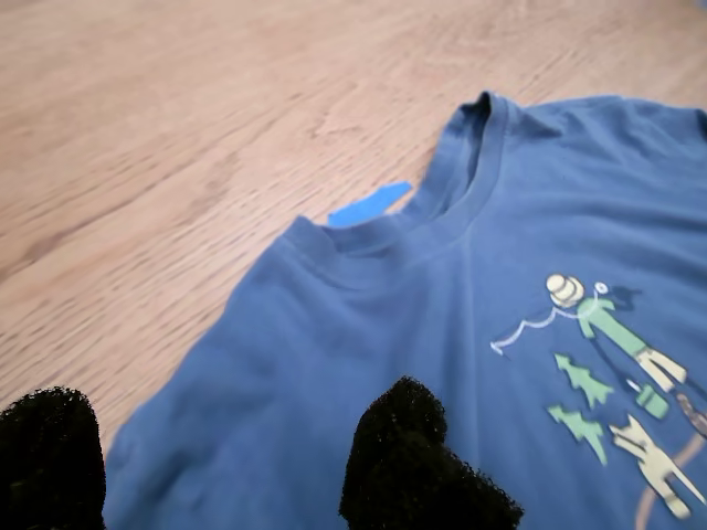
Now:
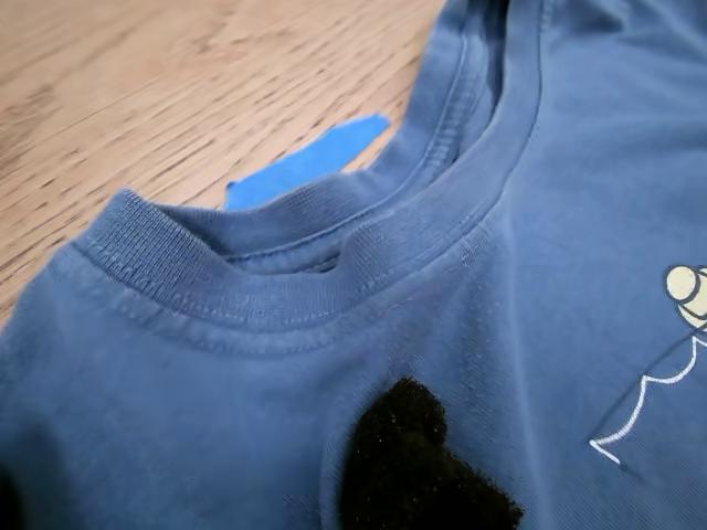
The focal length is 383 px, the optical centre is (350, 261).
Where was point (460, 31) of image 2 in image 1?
[457, 136]
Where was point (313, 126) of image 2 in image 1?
[372, 185]
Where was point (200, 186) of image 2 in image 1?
[315, 213]
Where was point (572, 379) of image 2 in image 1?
[485, 318]
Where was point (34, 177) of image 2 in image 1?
[236, 202]
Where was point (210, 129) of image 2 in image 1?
[319, 184]
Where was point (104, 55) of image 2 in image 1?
[261, 136]
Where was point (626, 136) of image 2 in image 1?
[537, 207]
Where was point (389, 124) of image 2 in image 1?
[412, 187]
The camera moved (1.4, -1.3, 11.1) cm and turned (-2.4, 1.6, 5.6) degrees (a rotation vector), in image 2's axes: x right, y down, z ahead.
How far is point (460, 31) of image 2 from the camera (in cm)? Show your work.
In image 1: (457, 136)
Lens distortion: small
Without the rotation = (457, 136) rotated by (2.4, -1.6, -5.6) degrees = (434, 109)
Shift in y = 109 - 31 = 78 px
Pixels from centre = 109 - 261 = -152 px
Depth = (focal length * move down - pixels from centre * move ahead) / shift = (383 * (-1.3) - (-152) * 11.1) / 78 = (-497.9 - (-1687.2)) / 78 = 1189.3 / 78 = 15.2 cm
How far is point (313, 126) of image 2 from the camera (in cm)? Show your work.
In image 1: (372, 185)
Lens distortion: small
Without the rotation = (372, 185) rotated by (2.4, -1.6, -5.6) degrees = (353, 167)
Shift in y = 167 - 126 = 41 px
Pixels from centre = 167 - 261 = -94 px
Depth = (focal length * move down - pixels from centre * move ahead) / shift = (383 * (-1.3) - (-94) * 11.1) / 41 = (-497.9 - (-1043.4)) / 41 = 545.5 / 41 = 13.3 cm
